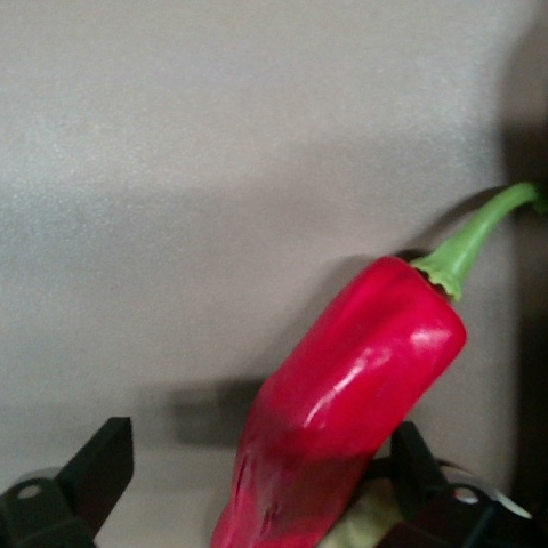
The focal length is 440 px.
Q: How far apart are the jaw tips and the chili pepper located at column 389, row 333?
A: About 7.9 centimeters.
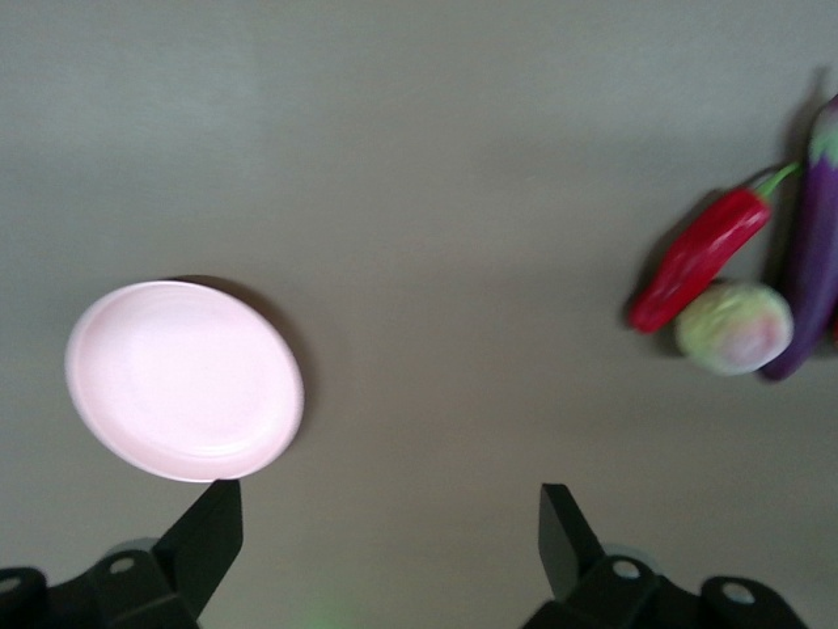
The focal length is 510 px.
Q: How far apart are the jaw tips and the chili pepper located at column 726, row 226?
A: About 35.3 centimeters.
